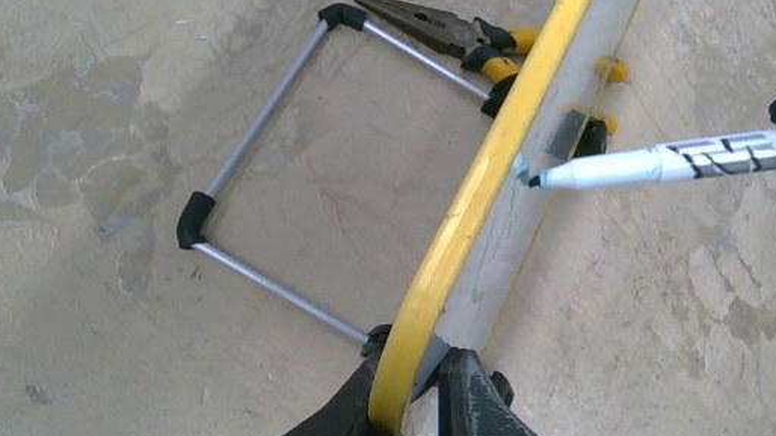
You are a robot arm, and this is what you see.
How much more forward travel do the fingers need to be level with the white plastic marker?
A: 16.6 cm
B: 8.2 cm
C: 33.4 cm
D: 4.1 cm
D: 4.1 cm
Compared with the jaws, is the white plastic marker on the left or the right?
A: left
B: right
B: right
